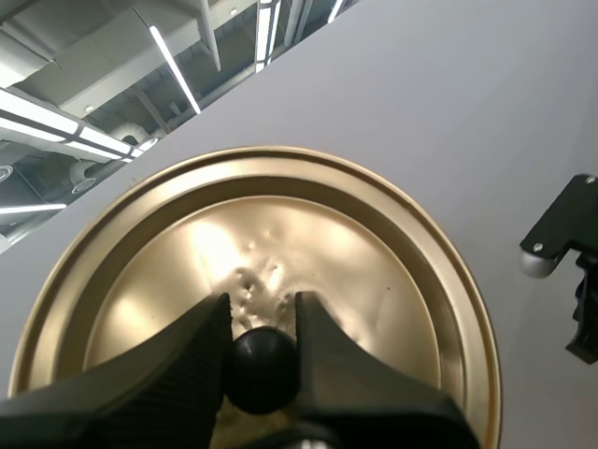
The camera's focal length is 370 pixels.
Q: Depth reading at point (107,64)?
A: approx. 9.4ft
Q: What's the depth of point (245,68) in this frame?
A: approx. 13.2ft
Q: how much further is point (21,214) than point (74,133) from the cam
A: approx. 3.9ft
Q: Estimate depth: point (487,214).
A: approx. 1.6ft
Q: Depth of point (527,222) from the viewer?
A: approx. 1.7ft
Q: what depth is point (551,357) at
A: approx. 1.8ft
